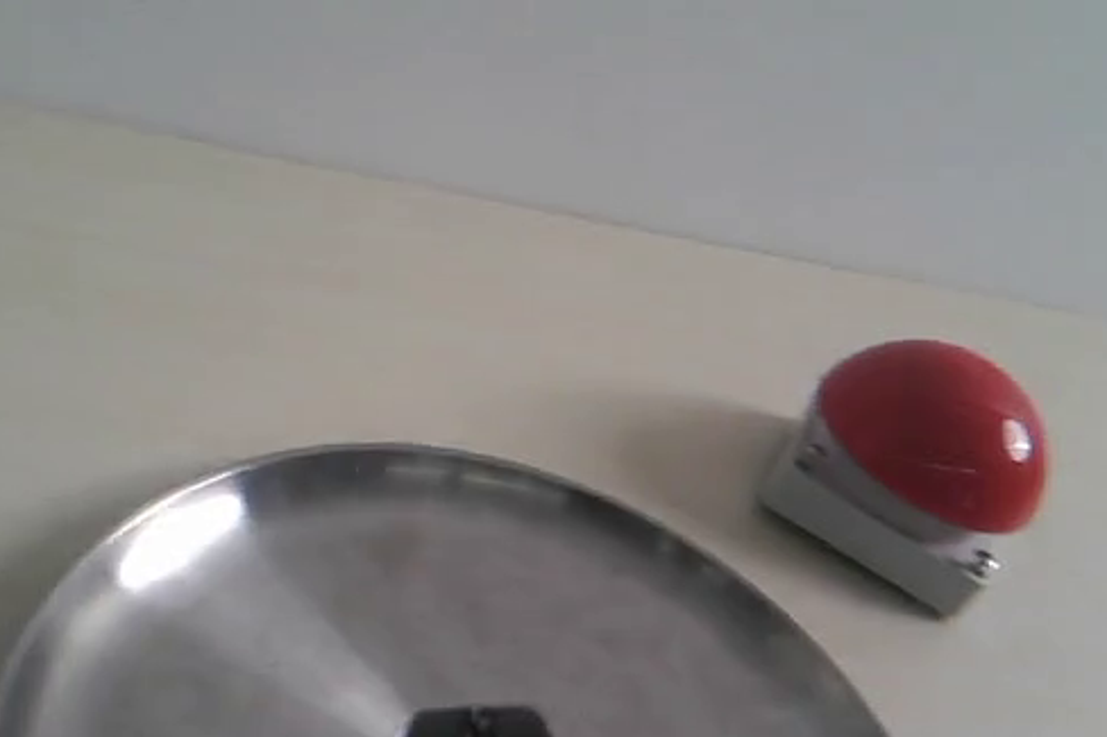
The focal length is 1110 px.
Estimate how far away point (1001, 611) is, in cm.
43.8
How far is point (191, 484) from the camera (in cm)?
33.7
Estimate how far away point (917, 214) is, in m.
0.589
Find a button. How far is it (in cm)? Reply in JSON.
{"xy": [933, 434], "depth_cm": 39.0}
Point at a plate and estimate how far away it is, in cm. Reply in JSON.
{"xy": [198, 683], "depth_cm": 30.2}
